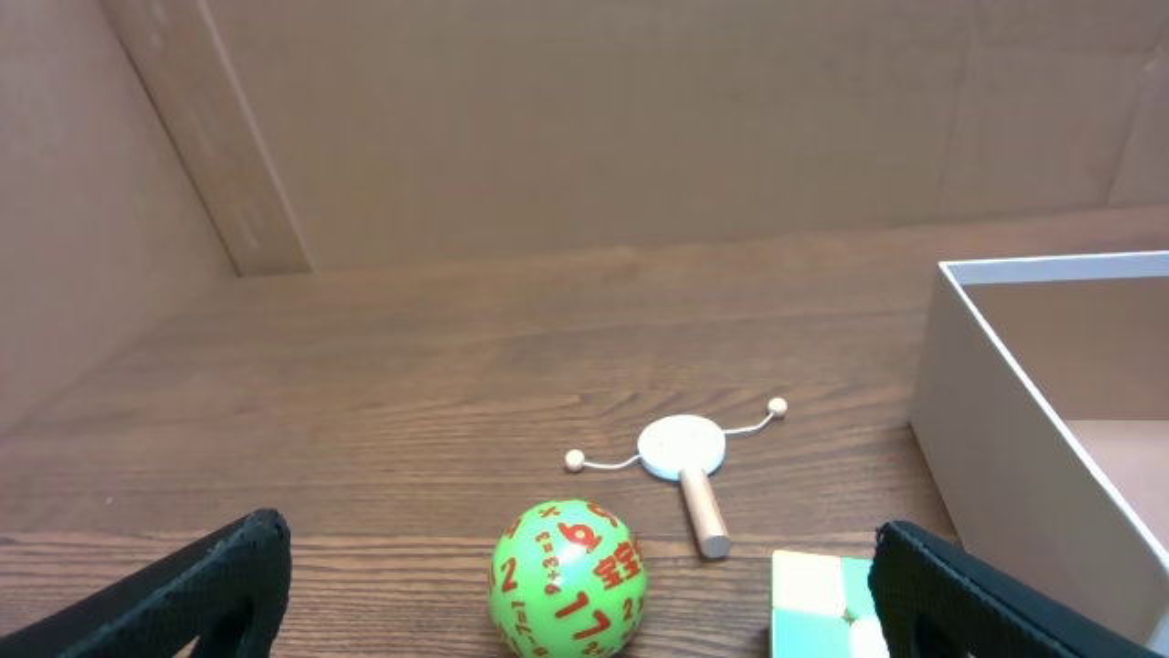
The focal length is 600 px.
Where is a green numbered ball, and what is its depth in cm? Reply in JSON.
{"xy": [567, 582], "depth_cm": 21.7}
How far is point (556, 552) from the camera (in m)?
0.22
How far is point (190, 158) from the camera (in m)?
0.61
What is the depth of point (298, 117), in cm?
57.6
